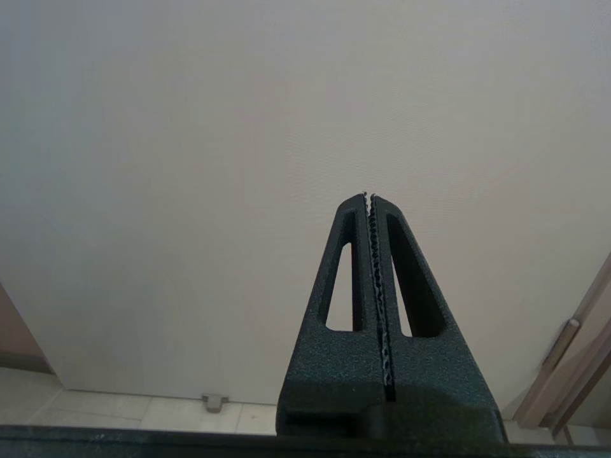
At what distance from the camera does the spot at (548, 176) appear? Use centimetres. 43.3
At what distance from the camera does the spot at (424, 34) appear? Use centimetres. 35.9
At what distance from the camera does the spot at (9, 195) appear? Use centimetres. 53.3
At what distance from the camera does the spot at (145, 163) appear? Use centimetres. 47.8
At what distance from the camera does the spot at (361, 40) appear? Use centimetres. 36.7
At what distance from the camera does the spot at (46, 170) appear? Use centimetres. 50.1
Depth estimate for the spot at (487, 34), please. Use centimetres. 35.4
